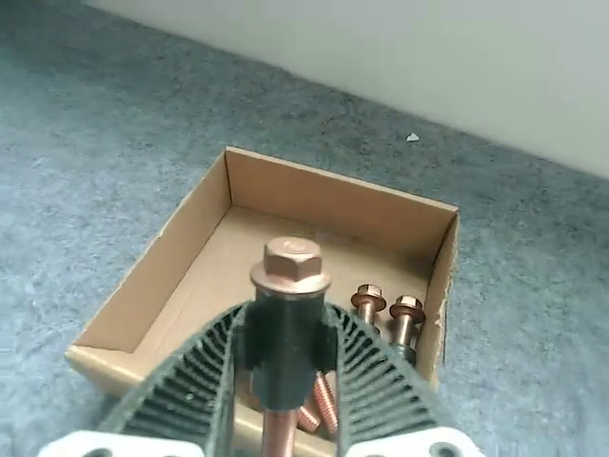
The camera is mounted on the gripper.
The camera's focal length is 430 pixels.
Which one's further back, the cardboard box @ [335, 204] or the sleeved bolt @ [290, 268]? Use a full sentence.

Of the cardboard box @ [335, 204] and the sleeved bolt @ [290, 268], the one farther from the camera is the cardboard box.

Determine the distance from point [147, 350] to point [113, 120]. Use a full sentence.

Taking depth into account, point [147, 350] and point [113, 120] are 226 mm apart.

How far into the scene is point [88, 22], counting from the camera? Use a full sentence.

The estimated depth of point [88, 22] from the camera is 484 mm.

